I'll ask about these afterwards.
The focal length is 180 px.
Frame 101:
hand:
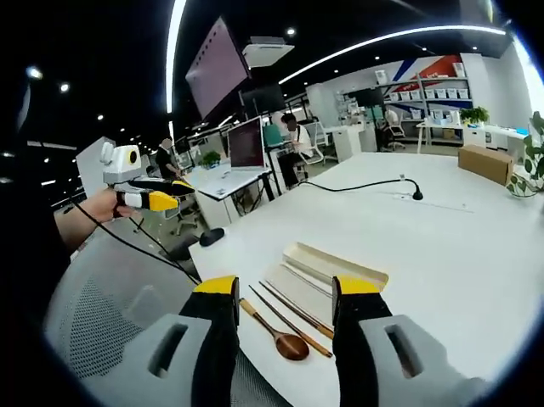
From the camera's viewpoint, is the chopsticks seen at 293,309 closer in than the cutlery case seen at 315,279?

Yes.

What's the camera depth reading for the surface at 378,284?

9.7 in.

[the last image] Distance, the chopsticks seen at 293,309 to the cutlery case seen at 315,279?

3.1 in.

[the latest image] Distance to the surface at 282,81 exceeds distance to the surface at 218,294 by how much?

190.0 in.

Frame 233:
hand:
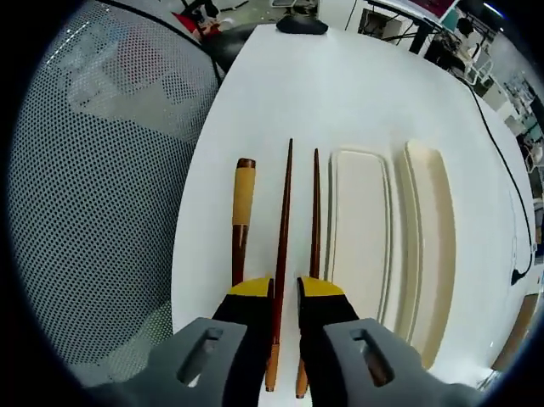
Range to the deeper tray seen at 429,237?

4.9 in.

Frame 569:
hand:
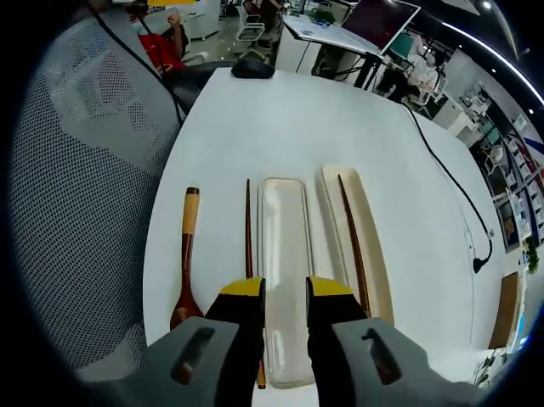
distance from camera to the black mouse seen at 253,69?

12.8 in.

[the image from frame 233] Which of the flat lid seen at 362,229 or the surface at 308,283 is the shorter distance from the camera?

The surface at 308,283.

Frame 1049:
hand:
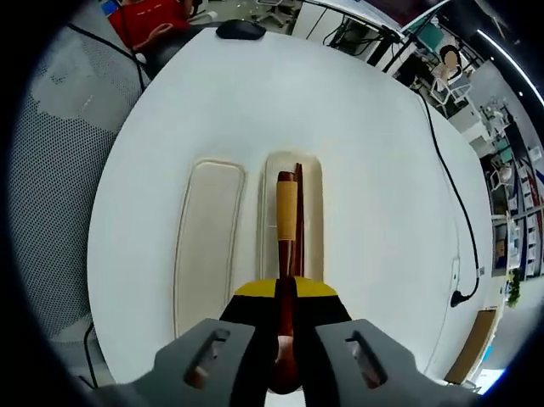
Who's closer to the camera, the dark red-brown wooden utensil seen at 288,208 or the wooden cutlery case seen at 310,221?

The dark red-brown wooden utensil.

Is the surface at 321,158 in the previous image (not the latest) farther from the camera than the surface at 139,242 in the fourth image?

Yes.

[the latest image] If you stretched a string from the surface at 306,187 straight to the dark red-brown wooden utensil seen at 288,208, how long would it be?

1.6 in.

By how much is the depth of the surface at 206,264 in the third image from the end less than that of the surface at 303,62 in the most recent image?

4.7 in.

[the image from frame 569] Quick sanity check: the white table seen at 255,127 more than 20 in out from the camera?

No.

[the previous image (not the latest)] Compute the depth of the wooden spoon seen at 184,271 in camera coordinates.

5.6 in.

